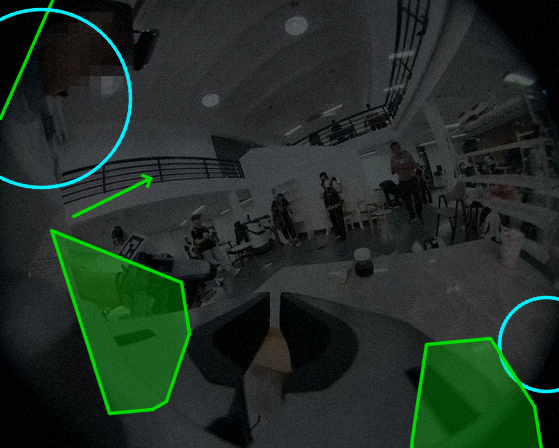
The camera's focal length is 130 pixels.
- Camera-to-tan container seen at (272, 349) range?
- about 0.30 m
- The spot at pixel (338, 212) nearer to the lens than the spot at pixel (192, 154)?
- yes
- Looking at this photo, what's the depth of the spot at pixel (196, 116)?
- about 3.59 m
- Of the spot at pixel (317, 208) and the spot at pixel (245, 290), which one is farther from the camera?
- the spot at pixel (317, 208)
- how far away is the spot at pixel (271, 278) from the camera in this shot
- about 0.77 m
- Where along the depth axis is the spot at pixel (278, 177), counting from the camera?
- about 4.13 m
